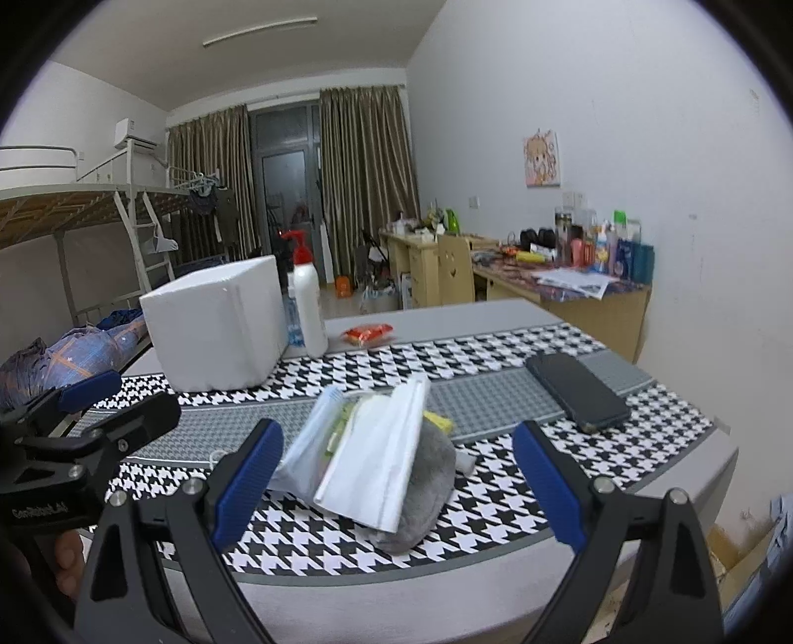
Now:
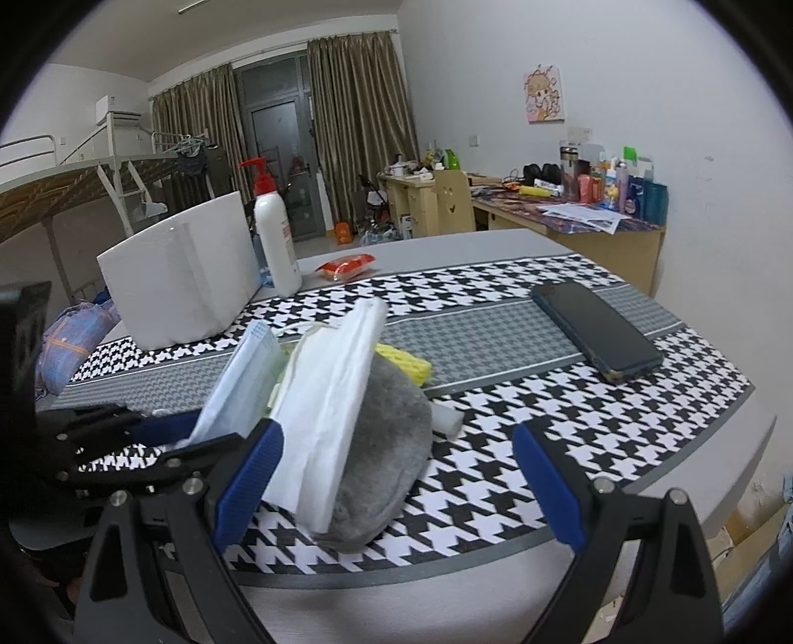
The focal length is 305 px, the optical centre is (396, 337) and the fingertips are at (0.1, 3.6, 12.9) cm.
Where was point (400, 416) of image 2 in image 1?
[436, 457]
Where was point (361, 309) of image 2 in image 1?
[412, 383]
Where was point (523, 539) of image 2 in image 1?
[523, 539]
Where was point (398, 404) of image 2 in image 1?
[436, 449]
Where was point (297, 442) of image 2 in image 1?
[369, 472]
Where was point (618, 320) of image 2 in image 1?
[596, 383]
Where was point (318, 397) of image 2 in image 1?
[384, 443]
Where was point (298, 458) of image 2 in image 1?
[371, 483]
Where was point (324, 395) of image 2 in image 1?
[388, 441]
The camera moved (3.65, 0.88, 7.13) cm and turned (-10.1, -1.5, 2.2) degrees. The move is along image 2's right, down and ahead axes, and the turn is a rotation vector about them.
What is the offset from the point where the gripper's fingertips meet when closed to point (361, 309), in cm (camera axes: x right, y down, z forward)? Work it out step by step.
In image 1: (412, 383)
Lens distortion: small
Corrected for the turn = (412, 383) rotated by (10.1, 1.5, -2.2) degrees = (421, 328)
Parallax in x = 421 - 361 = 60 px
Pixels from centre = 421 - 396 = 25 px
Depth = (focal length * move right - pixels from centre * move ahead) / parallax = (305 * 3.65 - 25 * 7.13) / 60 = (1113.25 - 178.25) / 60 = 935 / 60 = 15.6 cm
Right of the camera = (x - centre x) * depth / focal length = (361 - 396) * 15.6 / 305 = -1.8 cm
Down from the camera = (y - centre y) * depth / focal length = (309 - 337) * 15.6 / 305 = -1.4 cm
Offset = (right, down, depth) - fingertips = (-1.8, -1.4, 15.6) - (0.1, 3.6, 12.9) = (-1.9, -5.0, 2.7) cm
Would closing now pinch that exact spot? no
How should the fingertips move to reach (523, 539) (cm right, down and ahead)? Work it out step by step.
In image 1: (523, 539)
Lens distortion: too large to triangulate
Depth by eye: about 12.1 cm
Right of the camera: about 6.5 cm
Down from the camera: about 10.4 cm
Offset = (right, down, depth) - fingertips = (6.5, 10.4, 12.1) - (0.1, 3.6, 12.9) = (6.4, 6.8, -0.8) cm
Would closing now pinch that exact spot? no
